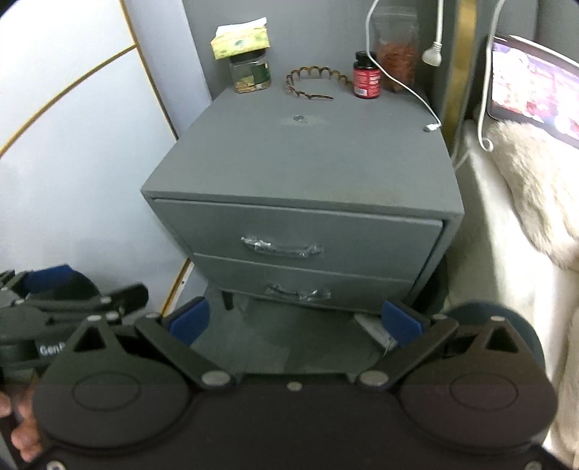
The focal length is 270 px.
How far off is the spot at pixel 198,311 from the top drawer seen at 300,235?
275 millimetres
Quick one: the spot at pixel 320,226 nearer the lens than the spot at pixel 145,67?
Yes
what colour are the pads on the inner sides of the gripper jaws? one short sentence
The pads are blue.
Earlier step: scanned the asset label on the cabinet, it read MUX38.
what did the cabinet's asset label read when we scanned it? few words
MUX38
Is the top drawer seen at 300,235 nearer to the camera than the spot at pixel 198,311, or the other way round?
The spot at pixel 198,311
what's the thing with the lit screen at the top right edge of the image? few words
a tablet or similar screen
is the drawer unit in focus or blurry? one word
Focused
